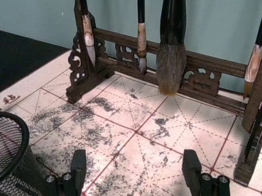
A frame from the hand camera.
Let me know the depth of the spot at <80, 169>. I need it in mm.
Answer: 146mm
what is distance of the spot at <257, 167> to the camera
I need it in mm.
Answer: 269mm
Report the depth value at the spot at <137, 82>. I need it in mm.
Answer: 406mm
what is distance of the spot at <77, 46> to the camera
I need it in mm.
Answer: 341mm
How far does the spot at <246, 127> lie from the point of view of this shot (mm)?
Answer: 263mm
